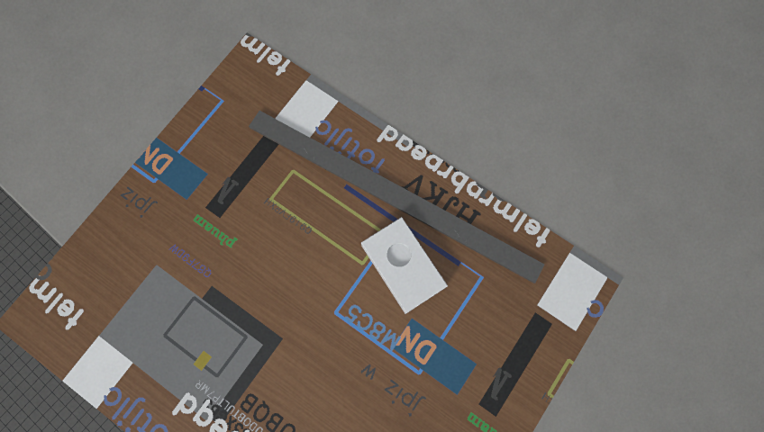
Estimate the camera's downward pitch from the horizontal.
77 degrees

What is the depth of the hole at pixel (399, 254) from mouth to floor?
0.5 cm

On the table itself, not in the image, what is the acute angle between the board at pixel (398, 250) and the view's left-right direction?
57 degrees

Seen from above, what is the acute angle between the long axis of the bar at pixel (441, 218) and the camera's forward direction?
62 degrees

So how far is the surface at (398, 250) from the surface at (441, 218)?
4.7 cm

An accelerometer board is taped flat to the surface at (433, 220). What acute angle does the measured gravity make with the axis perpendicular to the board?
1 degree

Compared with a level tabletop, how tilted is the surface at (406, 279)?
0 degrees

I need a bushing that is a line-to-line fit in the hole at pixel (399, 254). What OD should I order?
2.0 cm

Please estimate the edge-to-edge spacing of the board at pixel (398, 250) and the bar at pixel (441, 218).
0.9 cm

